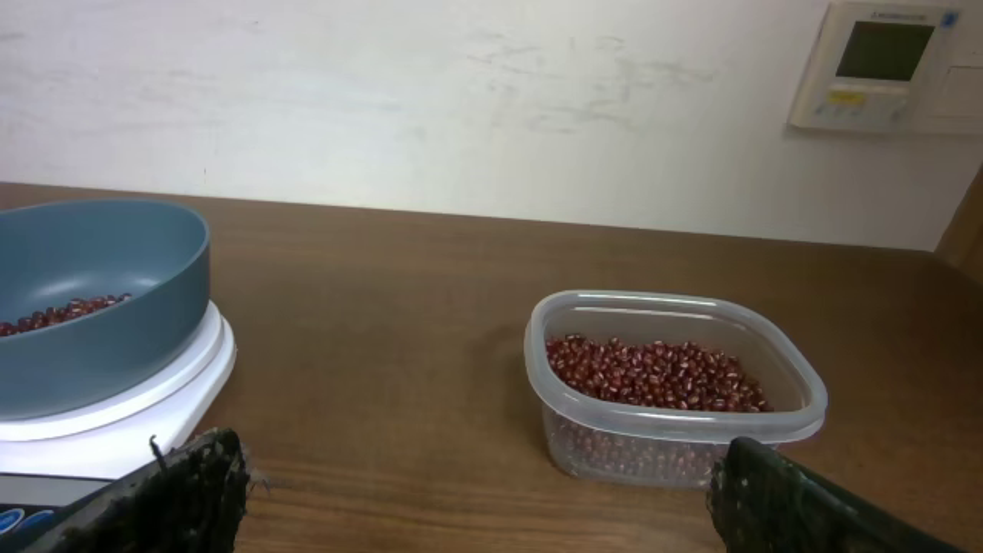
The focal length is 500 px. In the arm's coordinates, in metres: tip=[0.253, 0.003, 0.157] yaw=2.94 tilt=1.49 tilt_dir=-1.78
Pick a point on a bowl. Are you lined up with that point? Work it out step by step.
Bowl: pixel (94, 248)
Spot straight below the gripper: below the picture
Error right in the picture: about -0.275 m
Error up in the picture: about 0.248 m
Picture right, in the arm's axes = (cos(yaw), sin(yaw)) = (cos(2.94), sin(2.94)) = (-0.980, 0.200)
Picture up, in the arm's axes = (-sin(yaw), cos(yaw)) = (-0.200, -0.980)
Move = error right * picture right + error up * picture up = -0.275 * (-0.980, 0.200) + 0.248 * (-0.200, -0.980) = (0.220, -0.298) m
Target = tip + move = (0.253, 0.003) + (0.220, -0.298) = (0.473, -0.295) m
Length of the move = sqrt(0.220^2 + (-0.298)^2) = 0.370 m
Lined up (within 0.02 m)? 0.370 >= 0.02, so no
